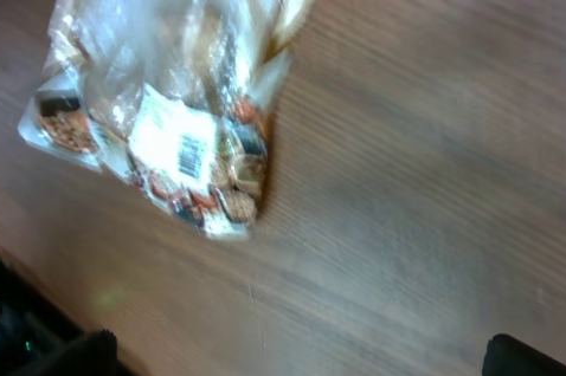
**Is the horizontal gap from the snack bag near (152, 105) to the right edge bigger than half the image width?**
yes

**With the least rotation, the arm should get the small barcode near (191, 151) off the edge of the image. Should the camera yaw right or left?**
right

